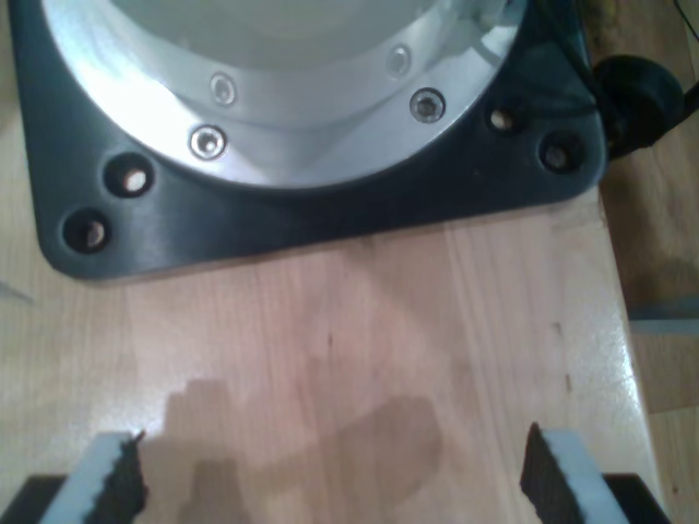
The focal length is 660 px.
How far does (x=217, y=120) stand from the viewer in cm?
13.6

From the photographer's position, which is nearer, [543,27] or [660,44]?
[543,27]

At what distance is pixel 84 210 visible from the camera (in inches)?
6.68

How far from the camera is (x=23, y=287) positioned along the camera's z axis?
172 mm

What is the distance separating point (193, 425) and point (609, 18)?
0.888 m

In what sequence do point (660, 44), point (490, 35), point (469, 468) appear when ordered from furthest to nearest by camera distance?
point (660, 44) > point (469, 468) > point (490, 35)

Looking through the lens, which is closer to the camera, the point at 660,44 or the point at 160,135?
the point at 160,135

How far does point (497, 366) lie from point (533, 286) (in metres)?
0.023

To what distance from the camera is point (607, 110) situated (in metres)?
0.176

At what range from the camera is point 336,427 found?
0.567ft

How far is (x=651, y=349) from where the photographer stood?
2.973 feet

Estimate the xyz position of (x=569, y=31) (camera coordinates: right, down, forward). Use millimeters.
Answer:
(59, -63, 180)

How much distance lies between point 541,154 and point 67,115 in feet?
0.403

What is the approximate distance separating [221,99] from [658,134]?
4.82 inches

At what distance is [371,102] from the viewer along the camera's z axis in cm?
12.6

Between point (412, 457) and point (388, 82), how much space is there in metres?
0.099

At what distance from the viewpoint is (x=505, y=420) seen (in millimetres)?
175

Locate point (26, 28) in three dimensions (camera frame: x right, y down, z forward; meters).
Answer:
(-0.083, -0.061, 0.172)

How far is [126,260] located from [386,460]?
0.275ft

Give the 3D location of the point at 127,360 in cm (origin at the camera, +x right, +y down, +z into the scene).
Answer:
(-5.7, 2.4, 17.2)

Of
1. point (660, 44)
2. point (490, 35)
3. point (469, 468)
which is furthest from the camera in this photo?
point (660, 44)

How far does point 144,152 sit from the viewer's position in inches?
6.32

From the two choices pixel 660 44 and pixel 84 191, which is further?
pixel 660 44
